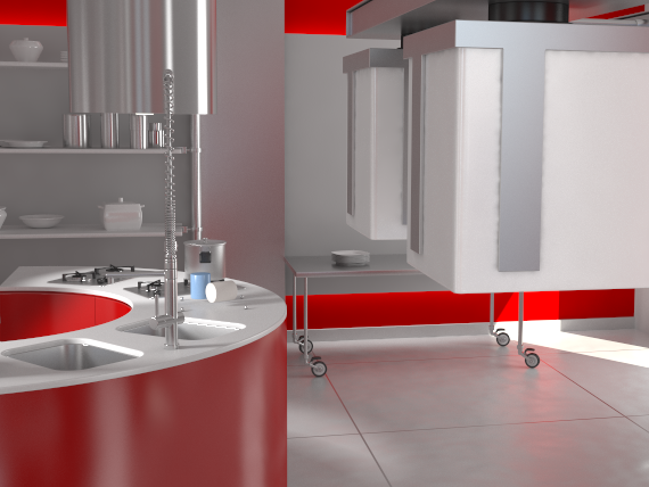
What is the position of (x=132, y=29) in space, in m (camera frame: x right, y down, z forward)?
(-0.79, -0.90, 4.29)

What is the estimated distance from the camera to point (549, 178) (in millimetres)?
453

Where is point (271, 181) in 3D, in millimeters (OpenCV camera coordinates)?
(-354, -422, 6912)

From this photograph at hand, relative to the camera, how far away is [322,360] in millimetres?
6900

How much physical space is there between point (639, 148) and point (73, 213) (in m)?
6.62

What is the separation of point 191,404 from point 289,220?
377 cm

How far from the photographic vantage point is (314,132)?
22.9 feet

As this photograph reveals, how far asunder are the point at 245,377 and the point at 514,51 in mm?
3185

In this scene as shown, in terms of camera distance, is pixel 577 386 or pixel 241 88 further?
pixel 241 88

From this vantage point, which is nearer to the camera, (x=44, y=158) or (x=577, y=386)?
(x=577, y=386)

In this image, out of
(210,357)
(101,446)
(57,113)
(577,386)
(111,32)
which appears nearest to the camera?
(101,446)

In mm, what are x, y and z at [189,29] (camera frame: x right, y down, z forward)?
(-574, -920, 4388)

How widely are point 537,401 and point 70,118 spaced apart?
329 centimetres

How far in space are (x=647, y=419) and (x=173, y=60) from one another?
125 inches

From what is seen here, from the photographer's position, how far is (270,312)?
158 inches

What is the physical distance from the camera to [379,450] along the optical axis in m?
5.04

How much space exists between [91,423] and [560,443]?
279cm

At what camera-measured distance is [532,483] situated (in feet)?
14.9

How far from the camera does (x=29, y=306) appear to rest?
4.66 metres

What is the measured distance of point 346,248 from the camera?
23.4 ft

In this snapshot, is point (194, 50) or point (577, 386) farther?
point (577, 386)

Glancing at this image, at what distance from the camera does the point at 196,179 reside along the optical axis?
6.57 meters

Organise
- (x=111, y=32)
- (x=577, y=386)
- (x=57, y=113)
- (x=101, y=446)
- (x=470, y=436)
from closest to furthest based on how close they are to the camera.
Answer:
(x=101, y=446), (x=111, y=32), (x=470, y=436), (x=577, y=386), (x=57, y=113)
